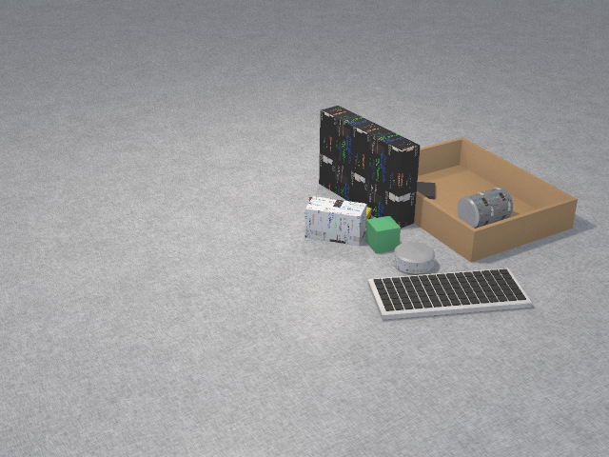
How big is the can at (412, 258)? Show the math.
Physical size ≈ 8.3 cm
Opposite edges: (394, 258), (434, 258)
Size in pixels = 434 - 394 = 40 px
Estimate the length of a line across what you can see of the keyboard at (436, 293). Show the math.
Physical size ≈ 29.8 cm
Opposite edges: (374, 299), (520, 287)
Size in pixels = √((520 - 374)² + (299 - 287)²) = 146 px
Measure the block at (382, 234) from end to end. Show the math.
Physical size ≈ 7.5 cm
Opposite edges: (365, 234), (400, 234)
Size in pixels = 400 - 365 = 35 px
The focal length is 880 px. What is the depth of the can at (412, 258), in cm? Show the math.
Depth = focal length · physical size / size in pixels = 880 · 8.3 / 40 = 182.6 cm
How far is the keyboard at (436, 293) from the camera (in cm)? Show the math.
Depth = focal length · physical size / size in pixels = 880 · 29.8 / 146 = 179.6 cm
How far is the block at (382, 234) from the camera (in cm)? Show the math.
Depth = focal length · physical size / size in pixels = 880 · 7.5 / 35 = 188.6 cm
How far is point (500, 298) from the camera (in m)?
1.73
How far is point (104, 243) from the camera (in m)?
1.94
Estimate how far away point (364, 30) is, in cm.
334.7
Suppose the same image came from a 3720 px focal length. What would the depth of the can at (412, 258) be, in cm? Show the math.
Depth = focal length · physical size / size in pixels = 3720 · 8.3 / 40 = 771.9 cm
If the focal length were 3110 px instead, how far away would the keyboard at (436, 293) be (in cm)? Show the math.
Depth = focal length · physical size / size in pixels = 3110 · 29.8 / 146 = 634.8 cm
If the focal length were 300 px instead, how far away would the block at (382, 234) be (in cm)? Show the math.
Depth = focal length · physical size / size in pixels = 300 · 7.5 / 35 = 64.3 cm
